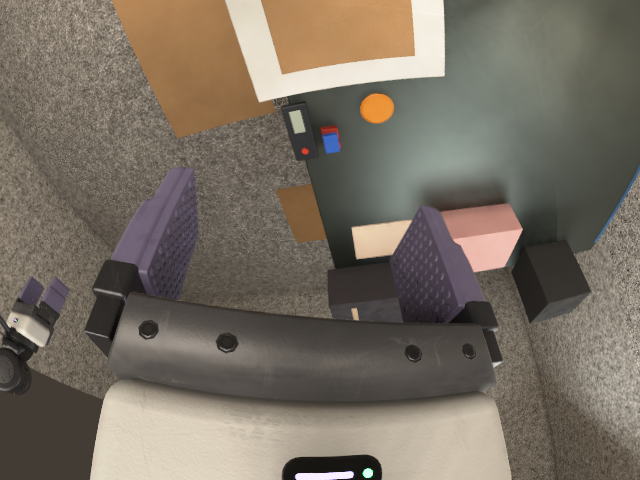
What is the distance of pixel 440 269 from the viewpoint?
0.10 meters

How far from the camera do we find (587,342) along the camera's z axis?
1283mm

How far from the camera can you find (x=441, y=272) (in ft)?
0.34

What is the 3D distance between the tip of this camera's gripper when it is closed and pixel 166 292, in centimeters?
6.5

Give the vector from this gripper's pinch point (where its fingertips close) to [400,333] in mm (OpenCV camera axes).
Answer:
(27, 32, -61)

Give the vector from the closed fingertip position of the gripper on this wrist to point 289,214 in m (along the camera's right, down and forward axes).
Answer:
(-0.202, -0.165, 1.924)

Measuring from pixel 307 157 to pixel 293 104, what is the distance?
152mm

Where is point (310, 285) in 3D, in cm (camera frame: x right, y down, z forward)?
(-8.9, 42.7, 280.9)

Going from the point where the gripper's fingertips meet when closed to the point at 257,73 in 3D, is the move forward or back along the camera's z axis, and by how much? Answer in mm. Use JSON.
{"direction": "forward", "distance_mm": 444}

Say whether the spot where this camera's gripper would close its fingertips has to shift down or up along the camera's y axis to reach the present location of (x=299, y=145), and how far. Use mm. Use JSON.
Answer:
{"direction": "up", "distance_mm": 224}

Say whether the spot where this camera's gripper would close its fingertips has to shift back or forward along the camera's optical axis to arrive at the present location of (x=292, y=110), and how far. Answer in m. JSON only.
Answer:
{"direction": "forward", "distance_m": 0.513}

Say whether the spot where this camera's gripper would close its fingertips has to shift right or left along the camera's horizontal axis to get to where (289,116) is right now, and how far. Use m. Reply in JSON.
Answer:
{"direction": "left", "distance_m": 0.064}

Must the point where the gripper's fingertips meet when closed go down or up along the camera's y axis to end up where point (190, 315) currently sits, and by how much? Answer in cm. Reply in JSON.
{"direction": "down", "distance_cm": 2.6}

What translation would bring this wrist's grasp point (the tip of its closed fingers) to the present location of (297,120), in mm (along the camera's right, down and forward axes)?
(-46, -269, 533)

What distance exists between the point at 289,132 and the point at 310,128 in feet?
0.17

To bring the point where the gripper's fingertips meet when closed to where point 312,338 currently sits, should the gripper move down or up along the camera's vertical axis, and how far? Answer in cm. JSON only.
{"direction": "down", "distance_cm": 3.1}

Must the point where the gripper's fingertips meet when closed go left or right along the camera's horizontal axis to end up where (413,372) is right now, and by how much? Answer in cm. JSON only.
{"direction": "right", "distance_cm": 2.8}

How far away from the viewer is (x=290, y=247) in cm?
235.3

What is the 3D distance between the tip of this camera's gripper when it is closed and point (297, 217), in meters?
1.96
